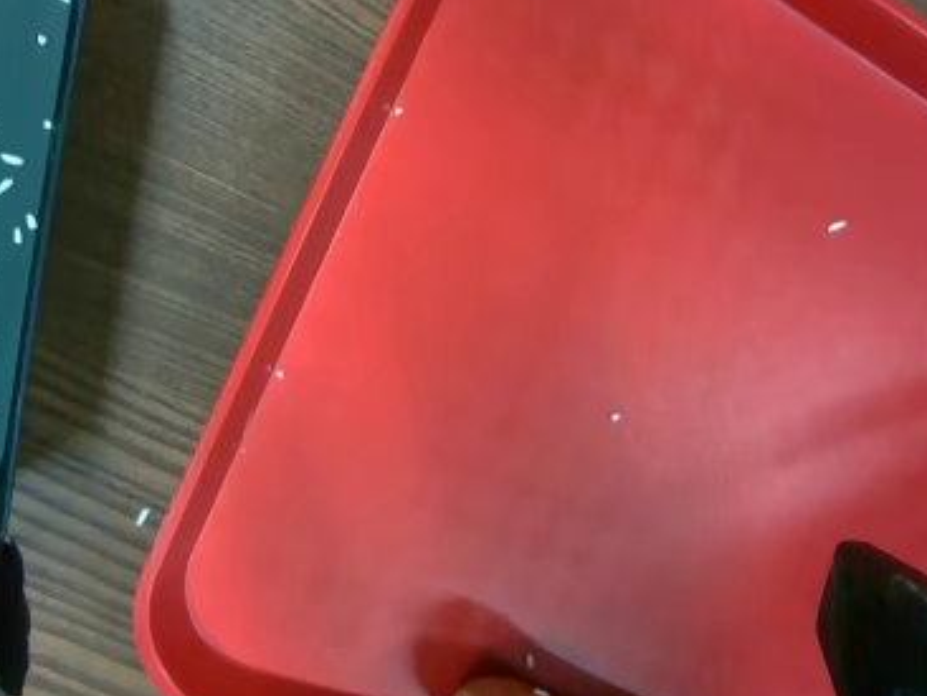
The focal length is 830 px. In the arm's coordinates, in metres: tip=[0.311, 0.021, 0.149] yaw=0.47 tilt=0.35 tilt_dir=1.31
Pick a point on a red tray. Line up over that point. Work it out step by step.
Red tray: at (735, 302)
Going straight down, the gripper lands at: (300, 307)
Offset right in the image ≈ 0.150 m
Offset up in the image ≈ -0.005 m
Image right, in the arm's axes = (cos(yaw), sin(yaw)) = (cos(0.47), sin(0.47)) = (0.892, 0.453)
Image up, in the arm's axes = (-sin(yaw), cos(yaw)) = (-0.453, 0.892)
Move = offset right × image right + offset up × image up = 0.150 × (0.892, 0.453) + (-0.005) × (-0.453, 0.892) = (0.136, 0.063) m
New position = tip + move = (0.311, 0.021) + (0.136, 0.063) = (0.447, 0.084) m
Length of the move = √(0.136² + 0.063²) = 0.150 m
Lined up to begin with (within 0.02 m)? 0.150 ≥ 0.02, so no
